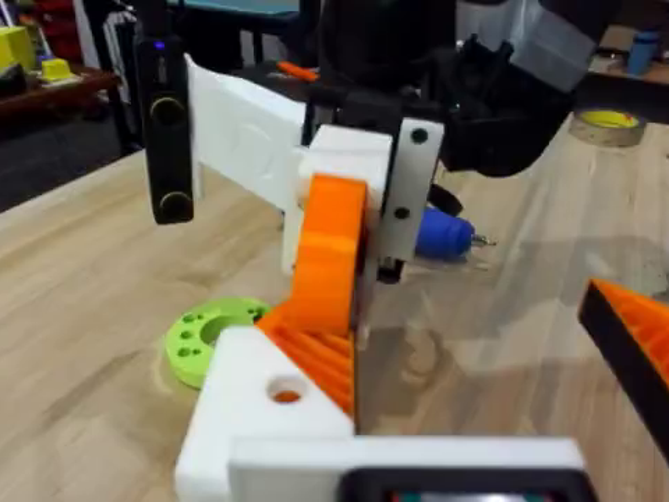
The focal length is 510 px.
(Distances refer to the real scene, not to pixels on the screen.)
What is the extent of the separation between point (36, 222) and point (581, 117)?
769mm

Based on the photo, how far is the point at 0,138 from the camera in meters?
3.221

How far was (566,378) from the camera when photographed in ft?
1.215

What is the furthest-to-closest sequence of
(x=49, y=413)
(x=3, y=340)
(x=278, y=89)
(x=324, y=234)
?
(x=278, y=89), (x=3, y=340), (x=49, y=413), (x=324, y=234)

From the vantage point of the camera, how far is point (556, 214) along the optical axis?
579 mm

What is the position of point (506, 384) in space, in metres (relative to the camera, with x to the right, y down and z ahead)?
(0.126, 0.098, 0.368)

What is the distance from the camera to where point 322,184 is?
6.84 inches

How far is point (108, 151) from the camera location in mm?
2984

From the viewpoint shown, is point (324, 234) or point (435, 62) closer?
point (324, 234)

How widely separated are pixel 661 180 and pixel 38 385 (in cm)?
72.2

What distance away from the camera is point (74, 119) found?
11.515 ft

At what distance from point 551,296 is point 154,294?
35.9cm

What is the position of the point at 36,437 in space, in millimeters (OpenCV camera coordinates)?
(-195, 122, 338)

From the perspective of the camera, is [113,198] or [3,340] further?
[113,198]

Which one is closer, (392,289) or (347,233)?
(347,233)

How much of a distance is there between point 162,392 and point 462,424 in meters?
0.212

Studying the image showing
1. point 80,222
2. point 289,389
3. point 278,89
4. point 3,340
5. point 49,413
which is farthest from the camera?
point 278,89

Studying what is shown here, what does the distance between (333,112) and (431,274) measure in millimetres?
283

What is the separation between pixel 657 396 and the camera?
0.401 feet

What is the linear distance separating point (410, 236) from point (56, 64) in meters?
1.574

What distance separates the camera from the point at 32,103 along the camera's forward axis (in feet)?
4.456

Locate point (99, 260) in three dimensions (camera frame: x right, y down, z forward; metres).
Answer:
(-0.233, 0.009, 0.513)

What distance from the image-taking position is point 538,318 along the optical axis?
428mm
